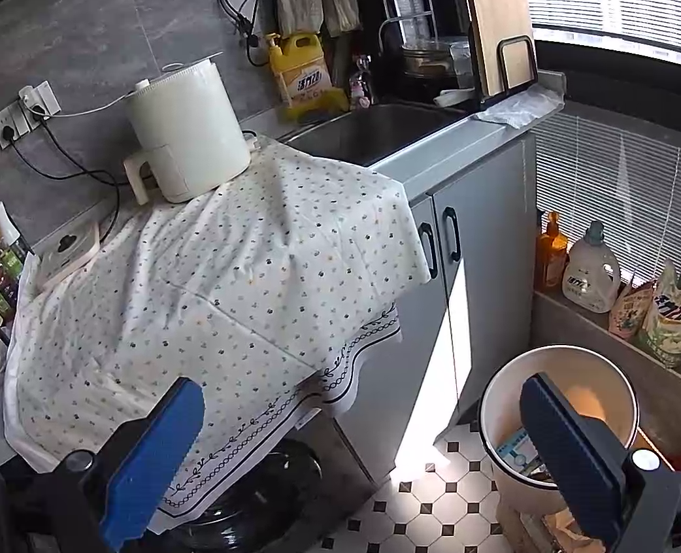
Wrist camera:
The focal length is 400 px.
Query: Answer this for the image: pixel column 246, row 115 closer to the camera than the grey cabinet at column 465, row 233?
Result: No
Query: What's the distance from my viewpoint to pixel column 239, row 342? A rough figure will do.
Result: Approximately 21 inches
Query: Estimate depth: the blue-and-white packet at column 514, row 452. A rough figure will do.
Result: Approximately 25 inches
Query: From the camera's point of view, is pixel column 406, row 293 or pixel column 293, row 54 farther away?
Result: Pixel column 293, row 54
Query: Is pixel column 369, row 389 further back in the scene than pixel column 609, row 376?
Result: Yes
